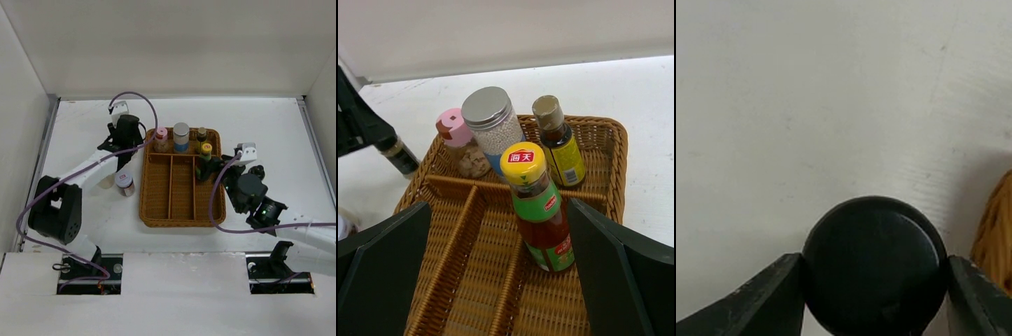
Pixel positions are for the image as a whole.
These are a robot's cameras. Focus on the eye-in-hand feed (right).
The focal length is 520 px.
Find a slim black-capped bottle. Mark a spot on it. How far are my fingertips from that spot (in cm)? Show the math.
Where the fingertips would meet: at (874, 268), depth ~ 14.9 cm
Slim black-capped bottle: at (874, 273), depth ~ 13.9 cm
Forward = object depth - fingertip depth = 13.9 - 14.9 = -1.0 cm
Right of the fingertips ~ 0.0 cm
Down from the fingertips ~ 0.0 cm
Distance = sqrt(forward**2 + right**2 + down**2) = sqrt((-1.0)**2 + 0.0**2 + 0.0**2) = 1.0 cm
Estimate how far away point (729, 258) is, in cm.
25.9
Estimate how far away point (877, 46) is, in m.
0.282
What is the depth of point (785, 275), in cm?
12.6
